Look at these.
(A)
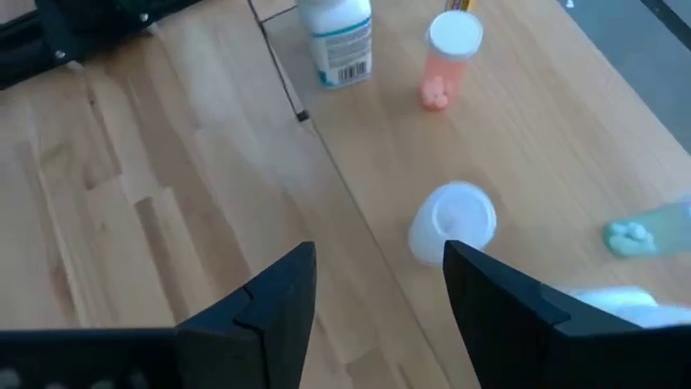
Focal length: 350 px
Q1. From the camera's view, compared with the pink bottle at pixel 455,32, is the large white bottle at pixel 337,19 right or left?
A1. left

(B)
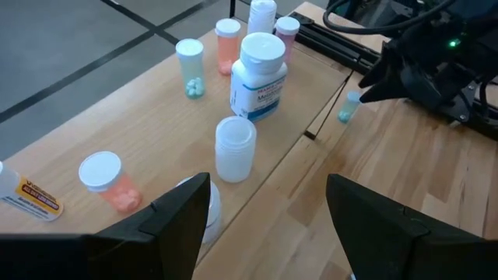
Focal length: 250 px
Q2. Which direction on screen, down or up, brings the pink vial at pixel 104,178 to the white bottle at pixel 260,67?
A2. up

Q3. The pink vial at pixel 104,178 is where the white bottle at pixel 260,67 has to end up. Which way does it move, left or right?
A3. left

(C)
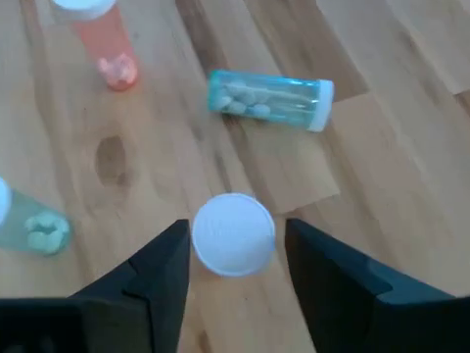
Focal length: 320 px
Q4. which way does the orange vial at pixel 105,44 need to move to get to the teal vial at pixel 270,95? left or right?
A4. right

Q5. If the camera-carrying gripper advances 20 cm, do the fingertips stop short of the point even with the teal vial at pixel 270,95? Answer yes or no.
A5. no

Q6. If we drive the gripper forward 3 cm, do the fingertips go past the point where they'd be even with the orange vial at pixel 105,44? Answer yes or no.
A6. no

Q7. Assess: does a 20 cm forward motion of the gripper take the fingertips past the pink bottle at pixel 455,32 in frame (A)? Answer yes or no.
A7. yes

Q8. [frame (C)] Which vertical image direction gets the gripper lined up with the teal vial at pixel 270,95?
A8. up

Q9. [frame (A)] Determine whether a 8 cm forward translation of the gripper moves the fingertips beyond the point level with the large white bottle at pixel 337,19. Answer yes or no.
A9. no

